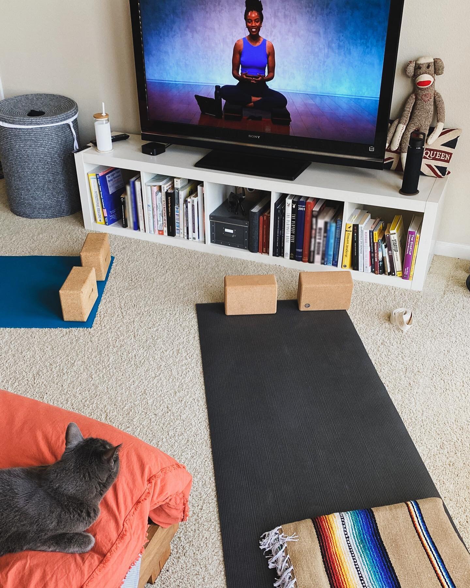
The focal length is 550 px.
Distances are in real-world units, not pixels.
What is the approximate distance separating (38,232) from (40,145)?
471mm

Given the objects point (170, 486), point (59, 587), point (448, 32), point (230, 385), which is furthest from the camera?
point (448, 32)

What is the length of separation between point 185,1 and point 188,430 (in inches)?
77.0

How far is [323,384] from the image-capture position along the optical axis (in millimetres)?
2018

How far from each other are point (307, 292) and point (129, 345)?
2.57 feet

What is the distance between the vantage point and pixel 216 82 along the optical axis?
264cm

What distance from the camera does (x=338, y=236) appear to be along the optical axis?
2.60 metres

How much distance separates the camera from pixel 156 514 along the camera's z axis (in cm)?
130

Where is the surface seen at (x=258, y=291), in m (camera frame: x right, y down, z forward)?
(0.10, -0.01, 2.32)

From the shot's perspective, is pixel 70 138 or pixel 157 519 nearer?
pixel 157 519

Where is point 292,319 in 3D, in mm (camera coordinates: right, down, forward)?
(249, 112, 2359)

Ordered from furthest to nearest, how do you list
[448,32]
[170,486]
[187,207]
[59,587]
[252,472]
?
[187,207]
[448,32]
[252,472]
[170,486]
[59,587]

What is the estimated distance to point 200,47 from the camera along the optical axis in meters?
2.60

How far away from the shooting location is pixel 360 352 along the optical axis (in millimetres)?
2176

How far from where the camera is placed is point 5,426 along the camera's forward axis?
1264 millimetres

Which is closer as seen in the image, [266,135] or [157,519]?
[157,519]

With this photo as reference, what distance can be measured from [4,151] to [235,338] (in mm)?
1794

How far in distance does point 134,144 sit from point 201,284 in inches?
39.1

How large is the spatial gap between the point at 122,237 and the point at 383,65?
159cm

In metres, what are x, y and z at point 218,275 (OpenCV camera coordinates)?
(-0.08, -0.09, 2.68)

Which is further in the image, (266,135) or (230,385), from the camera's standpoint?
(266,135)

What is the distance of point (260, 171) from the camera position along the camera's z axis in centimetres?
264

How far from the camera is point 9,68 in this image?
333cm
